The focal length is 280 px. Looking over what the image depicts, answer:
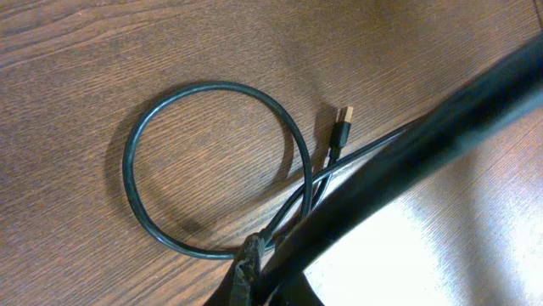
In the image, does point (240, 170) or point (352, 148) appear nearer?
point (240, 170)

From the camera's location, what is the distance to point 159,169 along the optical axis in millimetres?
165

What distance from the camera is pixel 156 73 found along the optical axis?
16.7cm

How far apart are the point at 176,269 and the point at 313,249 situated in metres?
0.131

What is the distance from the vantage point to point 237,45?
187mm

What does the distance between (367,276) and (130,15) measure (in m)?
0.248

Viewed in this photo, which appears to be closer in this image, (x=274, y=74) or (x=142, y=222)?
(x=142, y=222)

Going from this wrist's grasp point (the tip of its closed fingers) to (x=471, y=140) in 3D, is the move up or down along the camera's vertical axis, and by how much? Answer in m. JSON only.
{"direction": "up", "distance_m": 0.036}

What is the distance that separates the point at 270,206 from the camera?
0.190 meters

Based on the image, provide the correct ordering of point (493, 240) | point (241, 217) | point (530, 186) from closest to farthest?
point (241, 217) → point (493, 240) → point (530, 186)

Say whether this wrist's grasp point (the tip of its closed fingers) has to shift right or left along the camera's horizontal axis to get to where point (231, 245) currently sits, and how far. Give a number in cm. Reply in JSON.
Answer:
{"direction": "left", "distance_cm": 2.6}

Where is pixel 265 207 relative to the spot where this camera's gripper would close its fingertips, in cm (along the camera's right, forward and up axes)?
(-0.3, 9.4, -0.3)

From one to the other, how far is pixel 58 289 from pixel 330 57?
227 mm

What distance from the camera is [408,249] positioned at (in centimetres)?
23.6

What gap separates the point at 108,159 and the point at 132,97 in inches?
1.51

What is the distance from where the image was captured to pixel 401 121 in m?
0.241

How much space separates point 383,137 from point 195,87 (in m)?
0.155

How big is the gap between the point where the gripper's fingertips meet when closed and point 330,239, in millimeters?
40

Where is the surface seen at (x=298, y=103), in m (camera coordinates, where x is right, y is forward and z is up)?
(0.019, 0.203, 0.037)

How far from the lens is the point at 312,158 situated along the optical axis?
0.205m

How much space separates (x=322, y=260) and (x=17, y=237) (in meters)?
0.183

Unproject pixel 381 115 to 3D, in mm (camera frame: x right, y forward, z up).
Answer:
(92, 232, 32)

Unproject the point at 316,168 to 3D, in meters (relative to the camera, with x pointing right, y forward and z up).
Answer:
(0.033, 0.206, -0.011)

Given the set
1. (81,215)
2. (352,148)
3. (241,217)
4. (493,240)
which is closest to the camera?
(81,215)

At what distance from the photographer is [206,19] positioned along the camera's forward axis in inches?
7.09

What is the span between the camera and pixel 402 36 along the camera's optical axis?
0.247m

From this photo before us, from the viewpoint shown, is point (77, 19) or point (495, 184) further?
point (495, 184)
